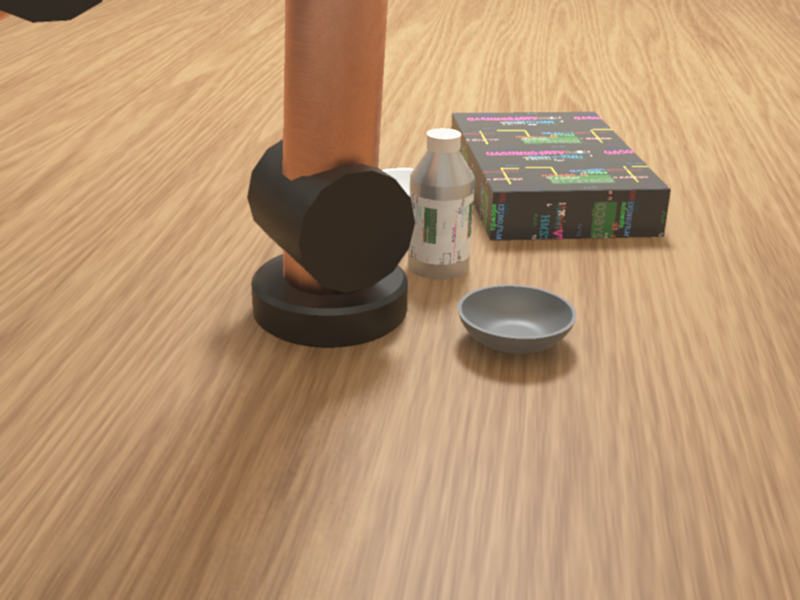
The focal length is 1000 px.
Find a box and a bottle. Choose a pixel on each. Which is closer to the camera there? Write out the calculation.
Box: pixel (558, 177), depth ≈ 101.5 cm
Bottle: pixel (441, 209), depth ≈ 88.4 cm
Depths: 88.4 < 101.5
Closer to the camera: bottle
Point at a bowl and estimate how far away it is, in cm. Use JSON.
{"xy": [516, 318], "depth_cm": 83.5}
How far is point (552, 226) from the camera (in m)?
0.997
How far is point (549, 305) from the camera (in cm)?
82.9
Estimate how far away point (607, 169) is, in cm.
104.0
